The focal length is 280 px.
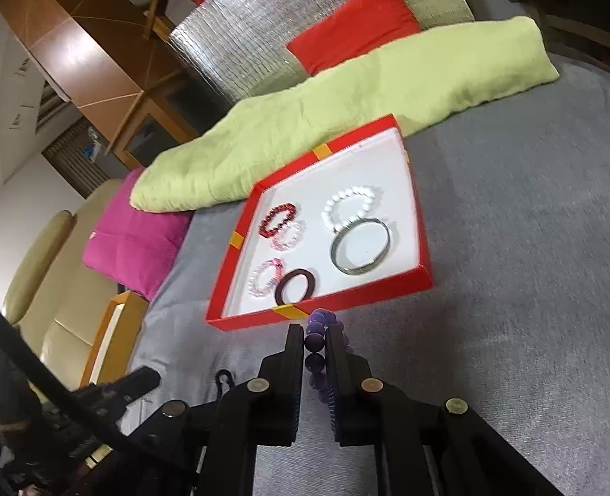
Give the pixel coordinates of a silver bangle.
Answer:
(360, 247)

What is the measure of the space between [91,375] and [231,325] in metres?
0.567

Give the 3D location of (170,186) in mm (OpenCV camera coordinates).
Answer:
(-283, -132, 522)

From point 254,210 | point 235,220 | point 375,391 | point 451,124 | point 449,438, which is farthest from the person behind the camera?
point 235,220

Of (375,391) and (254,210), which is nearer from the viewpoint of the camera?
(375,391)

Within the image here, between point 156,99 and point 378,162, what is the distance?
2.958 ft

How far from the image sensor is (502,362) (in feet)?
0.411

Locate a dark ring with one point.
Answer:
(295, 287)

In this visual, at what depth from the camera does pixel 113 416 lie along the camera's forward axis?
0.125 meters

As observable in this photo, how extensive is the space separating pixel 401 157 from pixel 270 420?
31.5cm

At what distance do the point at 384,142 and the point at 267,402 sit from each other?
0.356 metres

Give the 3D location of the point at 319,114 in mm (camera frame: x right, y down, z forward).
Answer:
(22, -212, 399)

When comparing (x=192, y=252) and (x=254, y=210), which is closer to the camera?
(x=254, y=210)

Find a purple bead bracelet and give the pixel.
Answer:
(316, 333)

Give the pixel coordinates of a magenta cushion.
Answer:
(132,240)

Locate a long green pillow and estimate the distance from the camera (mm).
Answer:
[351,124], 385 mm

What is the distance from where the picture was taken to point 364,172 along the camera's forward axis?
0.332 m

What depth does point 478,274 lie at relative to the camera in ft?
0.565

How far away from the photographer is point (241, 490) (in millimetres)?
37

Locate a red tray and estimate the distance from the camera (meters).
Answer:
(425, 258), 0.185 meters

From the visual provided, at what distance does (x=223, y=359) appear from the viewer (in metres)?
0.288

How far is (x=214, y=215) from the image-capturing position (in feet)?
1.922

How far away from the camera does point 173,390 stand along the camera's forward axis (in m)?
0.308
